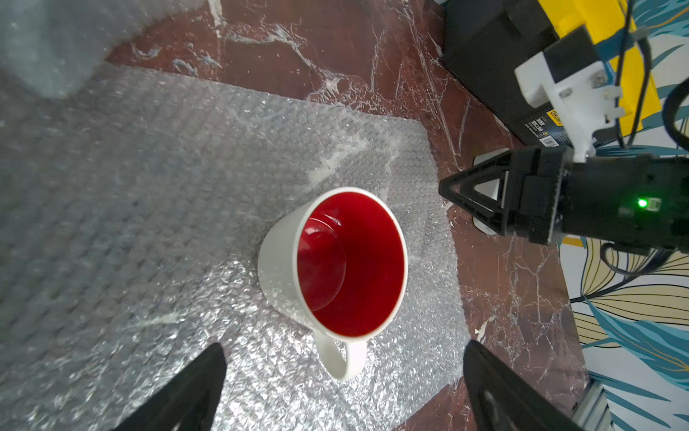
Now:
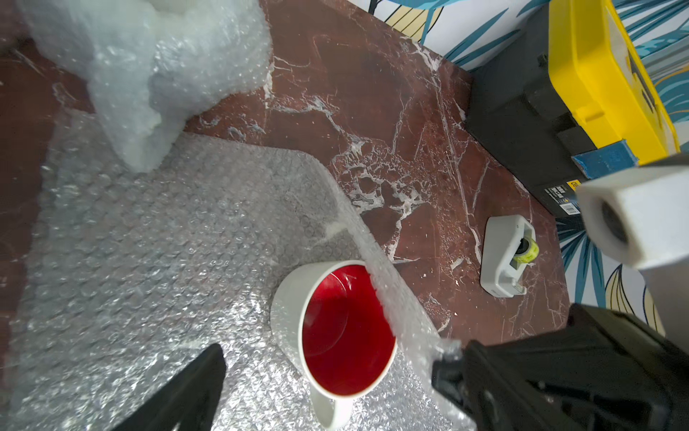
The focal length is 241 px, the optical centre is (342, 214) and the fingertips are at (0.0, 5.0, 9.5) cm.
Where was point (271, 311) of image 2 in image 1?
[258, 271]
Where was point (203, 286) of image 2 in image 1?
[170, 251]
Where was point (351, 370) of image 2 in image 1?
[361, 313]
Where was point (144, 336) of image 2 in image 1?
[102, 318]
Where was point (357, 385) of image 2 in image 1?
[372, 324]
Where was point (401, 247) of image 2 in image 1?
[392, 192]
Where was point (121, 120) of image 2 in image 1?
out of view
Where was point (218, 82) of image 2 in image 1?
out of view
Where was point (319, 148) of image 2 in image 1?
[290, 86]
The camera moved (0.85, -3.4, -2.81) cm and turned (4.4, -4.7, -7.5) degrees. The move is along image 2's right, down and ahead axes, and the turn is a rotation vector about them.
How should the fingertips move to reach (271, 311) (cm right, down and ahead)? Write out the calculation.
In image 1: (258, 271)
Lens distortion: small, but non-square pixels can throw off triangulation
Depth by eye ≈ 21.8 cm
Right of the camera ≈ -6.5 cm
Down from the camera ≈ 8.2 cm
Offset = (right, down, depth) - fingertips = (-6.5, 8.2, 21.8) - (0.0, 5.0, 9.5) = (-6.5, 3.2, 12.3) cm
Between the fingers? no
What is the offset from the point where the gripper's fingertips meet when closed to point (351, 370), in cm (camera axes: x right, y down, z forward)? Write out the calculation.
In image 1: (361, 313)
Lens distortion: small, but non-square pixels can throw off triangulation
Depth by eye ≈ 18.9 cm
Right of the camera ≈ 0.7 cm
Down from the camera ≈ 11.5 cm
Offset = (right, down, depth) - fingertips = (0.7, 11.5, 18.9) - (0.0, 5.0, 9.5) = (0.7, 6.5, 9.4) cm
Between the fingers? no
